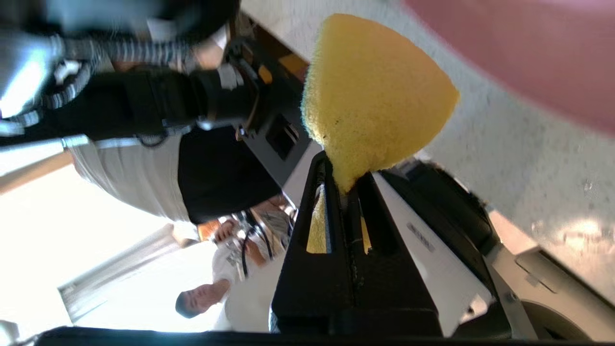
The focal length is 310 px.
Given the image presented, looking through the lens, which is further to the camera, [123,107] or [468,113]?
[123,107]

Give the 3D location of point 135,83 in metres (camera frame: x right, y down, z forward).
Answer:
(-0.191, -0.101, 0.340)

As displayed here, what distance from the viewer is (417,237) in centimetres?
35.4

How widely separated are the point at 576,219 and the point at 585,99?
0.077 m

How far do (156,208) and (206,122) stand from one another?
54.3cm

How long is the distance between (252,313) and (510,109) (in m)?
0.220

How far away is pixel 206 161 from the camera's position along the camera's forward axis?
0.794m

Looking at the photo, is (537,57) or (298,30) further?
(298,30)

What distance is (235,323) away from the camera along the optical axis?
0.670ft

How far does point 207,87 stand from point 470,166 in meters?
0.329

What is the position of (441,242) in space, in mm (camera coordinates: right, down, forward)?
(151, 77, 352)

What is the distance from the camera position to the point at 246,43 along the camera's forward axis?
46.4 centimetres

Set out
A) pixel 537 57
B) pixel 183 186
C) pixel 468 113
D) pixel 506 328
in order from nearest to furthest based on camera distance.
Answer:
pixel 537 57 < pixel 468 113 < pixel 506 328 < pixel 183 186

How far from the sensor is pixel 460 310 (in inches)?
12.80

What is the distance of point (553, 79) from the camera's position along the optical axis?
0.182 m

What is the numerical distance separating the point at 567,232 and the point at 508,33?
13.7 cm

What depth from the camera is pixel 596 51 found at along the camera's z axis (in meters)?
0.175

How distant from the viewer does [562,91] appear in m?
0.178

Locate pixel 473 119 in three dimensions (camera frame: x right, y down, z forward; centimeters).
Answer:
(11.9, -4.0, 22.3)

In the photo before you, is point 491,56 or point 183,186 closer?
point 491,56

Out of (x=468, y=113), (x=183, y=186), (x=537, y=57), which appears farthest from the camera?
(x=183, y=186)

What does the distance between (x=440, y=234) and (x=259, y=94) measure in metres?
0.310

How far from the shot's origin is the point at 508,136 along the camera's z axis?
209mm
